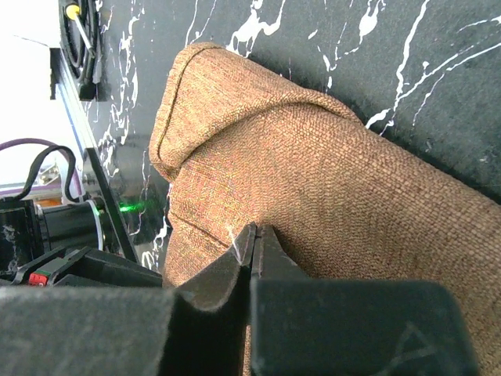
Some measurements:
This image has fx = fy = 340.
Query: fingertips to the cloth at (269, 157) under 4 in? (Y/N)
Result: Y
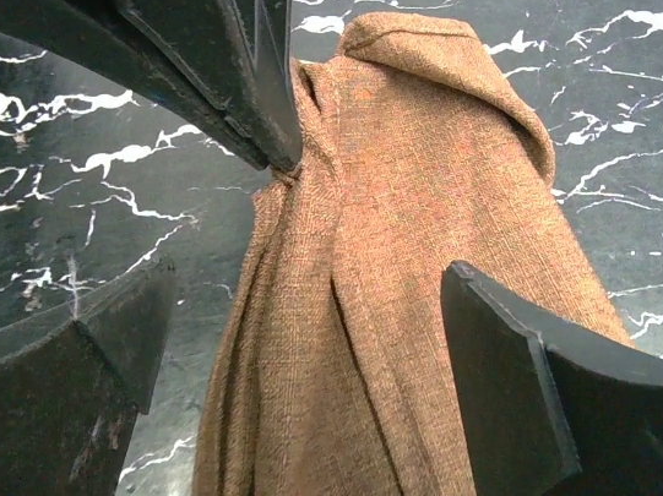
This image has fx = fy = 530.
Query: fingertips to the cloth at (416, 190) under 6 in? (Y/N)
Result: Y
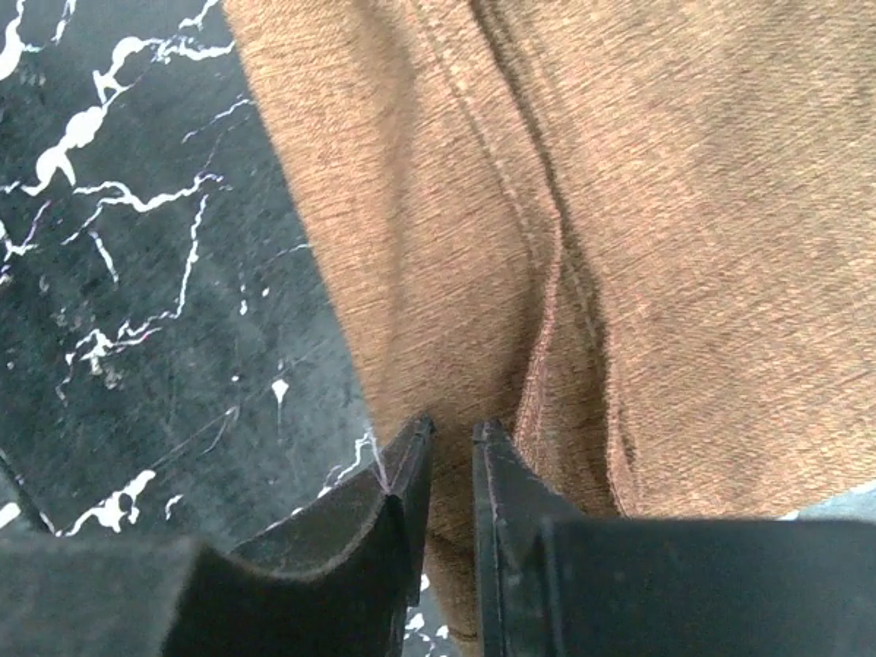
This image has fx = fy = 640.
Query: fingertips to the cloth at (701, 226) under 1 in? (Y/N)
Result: N
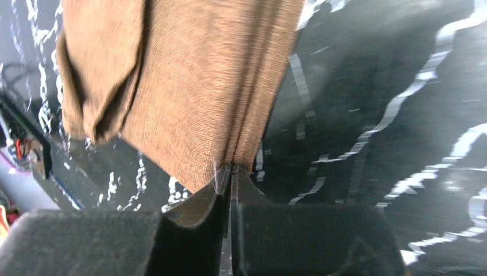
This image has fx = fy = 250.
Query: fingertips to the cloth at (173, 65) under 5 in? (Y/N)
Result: Y
